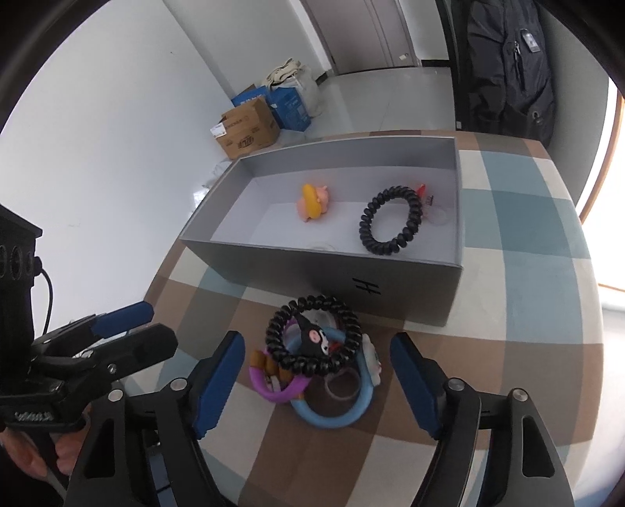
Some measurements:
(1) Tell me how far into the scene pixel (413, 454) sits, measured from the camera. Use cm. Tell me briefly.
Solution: Approximately 9.1 centimetres.
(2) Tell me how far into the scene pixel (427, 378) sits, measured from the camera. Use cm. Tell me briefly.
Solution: Approximately 7.3 centimetres.
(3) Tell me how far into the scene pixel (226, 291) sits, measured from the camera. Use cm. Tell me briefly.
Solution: Approximately 20.0 centimetres.
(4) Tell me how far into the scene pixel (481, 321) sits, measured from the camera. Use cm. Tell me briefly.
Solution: Approximately 11.4 centimetres.
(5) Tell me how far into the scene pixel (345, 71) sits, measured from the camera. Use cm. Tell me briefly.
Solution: Approximately 177.9 centimetres.
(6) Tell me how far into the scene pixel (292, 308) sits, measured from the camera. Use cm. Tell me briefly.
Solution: Approximately 13.5 centimetres.
